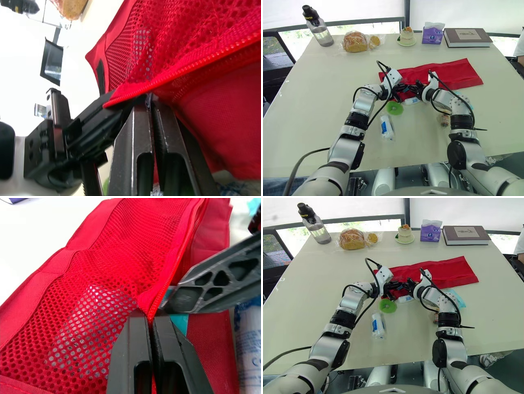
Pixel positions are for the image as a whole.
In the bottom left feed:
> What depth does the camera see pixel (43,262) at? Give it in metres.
approximately 0.180 metres
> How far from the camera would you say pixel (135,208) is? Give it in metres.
approximately 0.178 metres
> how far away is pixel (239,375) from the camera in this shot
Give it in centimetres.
approximately 10.1 centimetres
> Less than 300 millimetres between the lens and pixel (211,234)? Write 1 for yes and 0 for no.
1
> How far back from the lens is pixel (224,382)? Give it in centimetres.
approximately 9.7 centimetres
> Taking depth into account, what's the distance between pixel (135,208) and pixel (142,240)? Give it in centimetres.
approximately 5.2 centimetres
